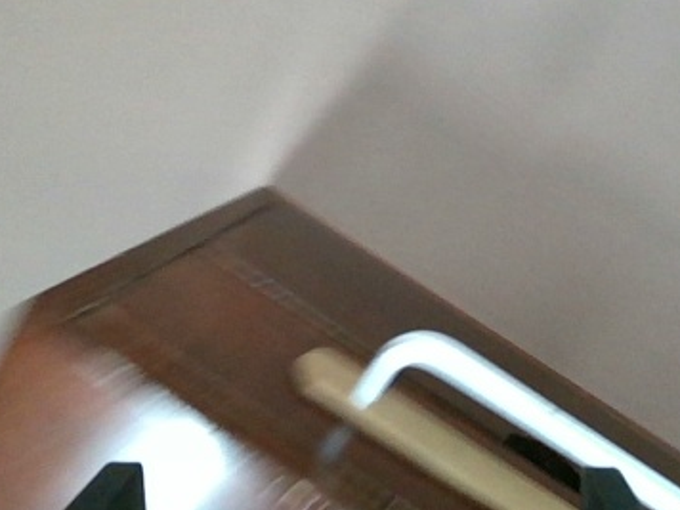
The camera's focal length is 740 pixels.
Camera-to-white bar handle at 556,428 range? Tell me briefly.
Roughly 235mm from the viewpoint.
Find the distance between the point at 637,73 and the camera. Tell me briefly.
343mm.
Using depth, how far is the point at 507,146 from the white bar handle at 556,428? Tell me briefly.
Best guess: 172mm.
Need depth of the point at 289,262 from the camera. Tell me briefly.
Its depth is about 323mm.
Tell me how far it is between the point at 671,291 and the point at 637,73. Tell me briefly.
Best guess: 112mm.
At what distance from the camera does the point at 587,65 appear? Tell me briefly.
About 347mm from the camera.
